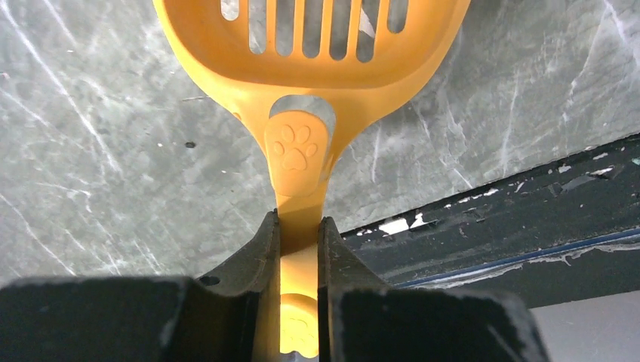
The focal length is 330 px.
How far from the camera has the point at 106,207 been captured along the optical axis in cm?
25.9

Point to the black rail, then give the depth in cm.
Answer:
(528, 211), 19.4 cm

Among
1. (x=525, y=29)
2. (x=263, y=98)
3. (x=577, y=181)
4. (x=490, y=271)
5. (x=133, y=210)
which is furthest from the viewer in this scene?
(x=133, y=210)

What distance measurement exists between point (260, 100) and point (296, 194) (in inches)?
1.42

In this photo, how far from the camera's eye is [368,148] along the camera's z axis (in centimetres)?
18.7

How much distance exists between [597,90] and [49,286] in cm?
20.3

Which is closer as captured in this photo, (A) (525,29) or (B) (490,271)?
(A) (525,29)

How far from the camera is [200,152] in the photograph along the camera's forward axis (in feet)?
0.69

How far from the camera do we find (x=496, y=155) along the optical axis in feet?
0.58

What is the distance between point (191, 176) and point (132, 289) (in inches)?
7.73

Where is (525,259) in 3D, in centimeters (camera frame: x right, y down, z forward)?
(13.5, 5.0, 21.1)

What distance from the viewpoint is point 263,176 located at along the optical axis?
21.3 centimetres

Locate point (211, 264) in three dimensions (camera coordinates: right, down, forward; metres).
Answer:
(-0.093, 0.071, 0.282)

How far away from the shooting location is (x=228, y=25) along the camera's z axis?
0.410 ft

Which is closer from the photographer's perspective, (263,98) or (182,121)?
(263,98)

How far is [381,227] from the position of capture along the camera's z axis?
0.728ft

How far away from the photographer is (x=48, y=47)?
18.3 centimetres

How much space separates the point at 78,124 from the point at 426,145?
0.22 m
